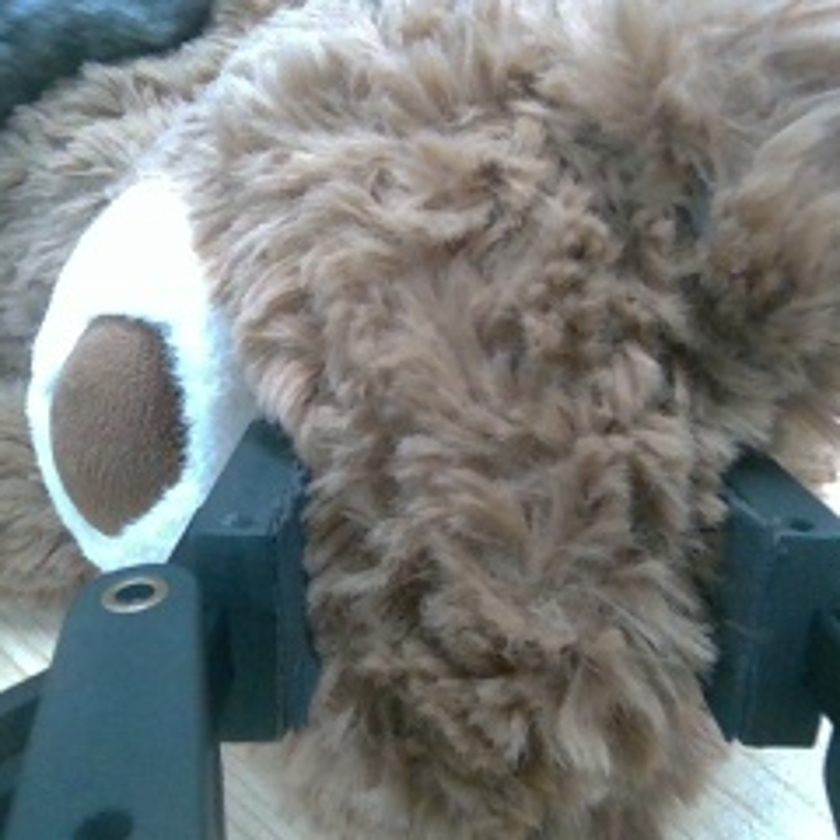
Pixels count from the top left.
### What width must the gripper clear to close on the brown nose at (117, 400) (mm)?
Around 17 mm, I'd say.

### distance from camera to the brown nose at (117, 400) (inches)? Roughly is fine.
It's about 4 in away.

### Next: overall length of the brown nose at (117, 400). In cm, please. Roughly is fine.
Somewhere around 3 cm.

